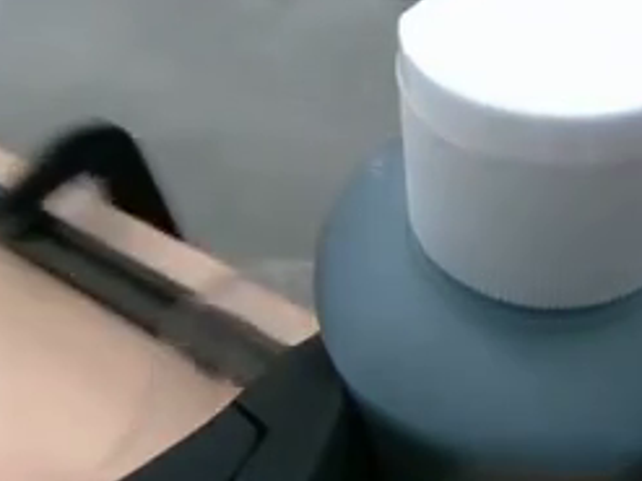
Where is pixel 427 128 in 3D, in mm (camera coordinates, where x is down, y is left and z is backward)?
(-9, -9, -67)

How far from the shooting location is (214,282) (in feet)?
1.232

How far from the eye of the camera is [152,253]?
0.397 meters

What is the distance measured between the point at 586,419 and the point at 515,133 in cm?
2.6

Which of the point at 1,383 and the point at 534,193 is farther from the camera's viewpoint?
the point at 1,383

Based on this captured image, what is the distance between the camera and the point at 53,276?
42.0cm

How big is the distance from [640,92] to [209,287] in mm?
324

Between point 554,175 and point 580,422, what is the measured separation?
2.2cm

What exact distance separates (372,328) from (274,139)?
71.37 inches

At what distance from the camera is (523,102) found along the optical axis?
0.060 meters

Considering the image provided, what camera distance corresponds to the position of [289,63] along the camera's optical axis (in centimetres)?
206.4

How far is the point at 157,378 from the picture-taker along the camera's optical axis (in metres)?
0.364

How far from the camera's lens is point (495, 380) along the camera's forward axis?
0.234 feet

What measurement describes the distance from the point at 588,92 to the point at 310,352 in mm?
42

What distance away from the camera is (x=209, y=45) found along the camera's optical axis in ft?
7.198

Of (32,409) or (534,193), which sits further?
(32,409)

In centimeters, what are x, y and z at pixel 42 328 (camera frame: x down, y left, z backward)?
(3.8, 12.1, -39.9)

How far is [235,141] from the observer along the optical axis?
1894 millimetres

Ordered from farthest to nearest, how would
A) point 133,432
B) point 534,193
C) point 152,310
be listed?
point 152,310
point 133,432
point 534,193

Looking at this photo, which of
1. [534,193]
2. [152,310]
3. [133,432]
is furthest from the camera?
[152,310]

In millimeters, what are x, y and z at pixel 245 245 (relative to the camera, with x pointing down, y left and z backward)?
(8, 137, -1666)

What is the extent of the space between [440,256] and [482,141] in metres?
0.015
